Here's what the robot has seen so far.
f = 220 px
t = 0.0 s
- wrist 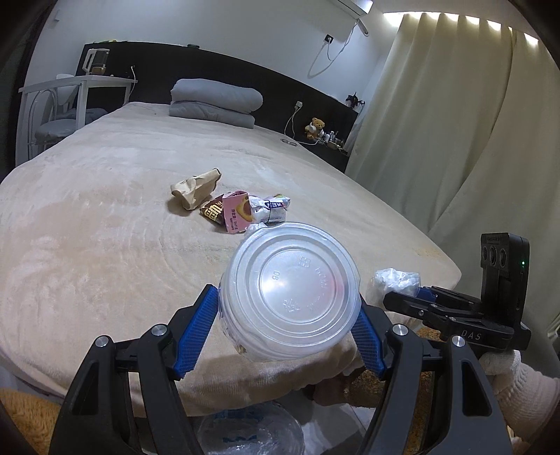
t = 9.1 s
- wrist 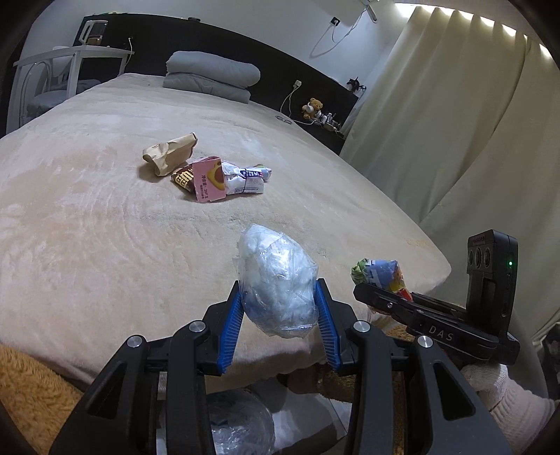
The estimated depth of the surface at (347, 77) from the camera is 189.9 cm.
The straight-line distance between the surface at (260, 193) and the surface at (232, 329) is 29.2 cm.
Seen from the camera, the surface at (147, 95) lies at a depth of 65.7 cm.
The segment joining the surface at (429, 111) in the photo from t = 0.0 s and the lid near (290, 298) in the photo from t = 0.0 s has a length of 195.5 cm.
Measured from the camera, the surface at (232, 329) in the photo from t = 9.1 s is 8.5 cm away.
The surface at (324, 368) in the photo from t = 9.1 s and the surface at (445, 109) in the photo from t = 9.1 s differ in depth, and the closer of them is the surface at (324, 368) in the photo from t = 9.1 s.
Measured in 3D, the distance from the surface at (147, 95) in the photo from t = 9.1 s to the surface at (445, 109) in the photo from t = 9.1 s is 189.3 cm.
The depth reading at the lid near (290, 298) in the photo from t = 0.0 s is 8.0 cm.
